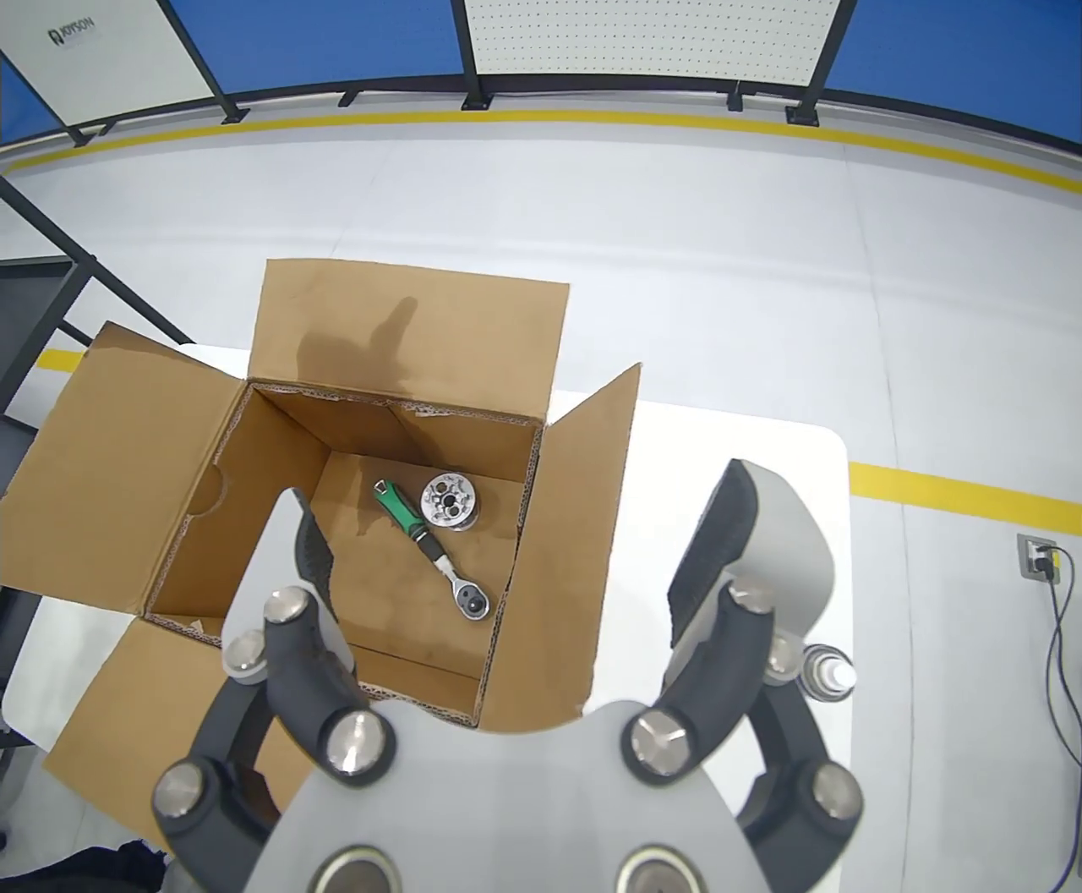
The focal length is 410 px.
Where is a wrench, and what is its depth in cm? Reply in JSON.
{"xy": [428, 547], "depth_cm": 44.9}
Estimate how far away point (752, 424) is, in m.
0.49
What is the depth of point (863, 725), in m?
0.85
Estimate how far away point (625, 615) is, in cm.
43.0
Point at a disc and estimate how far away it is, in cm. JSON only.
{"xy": [450, 501], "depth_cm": 43.0}
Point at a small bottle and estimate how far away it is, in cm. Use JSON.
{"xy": [824, 672], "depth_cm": 30.9}
